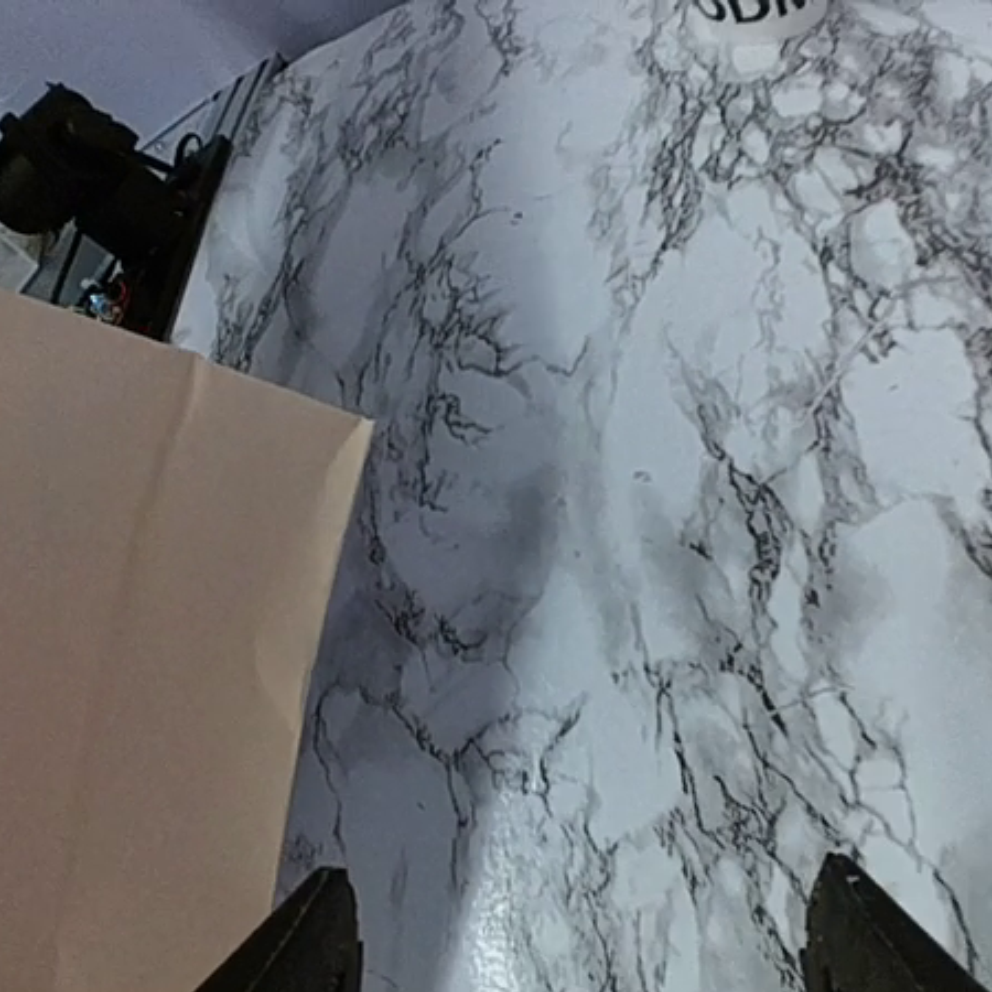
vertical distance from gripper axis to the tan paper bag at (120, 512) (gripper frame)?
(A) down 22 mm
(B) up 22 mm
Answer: B
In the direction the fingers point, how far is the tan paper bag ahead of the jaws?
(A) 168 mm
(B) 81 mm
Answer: B
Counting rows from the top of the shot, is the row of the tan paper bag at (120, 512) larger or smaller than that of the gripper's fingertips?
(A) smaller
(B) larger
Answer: A
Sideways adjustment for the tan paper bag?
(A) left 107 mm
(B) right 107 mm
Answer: A
